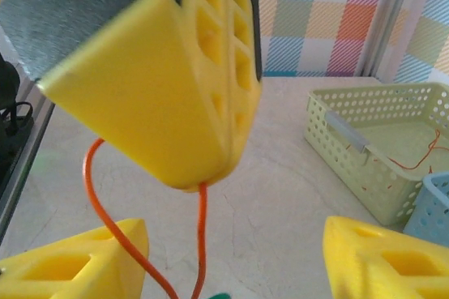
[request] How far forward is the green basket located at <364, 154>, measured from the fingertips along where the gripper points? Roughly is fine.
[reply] 0.25 meters
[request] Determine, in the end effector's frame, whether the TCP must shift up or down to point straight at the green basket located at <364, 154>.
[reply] down
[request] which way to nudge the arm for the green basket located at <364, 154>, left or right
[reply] right
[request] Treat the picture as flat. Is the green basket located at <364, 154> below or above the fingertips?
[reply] above
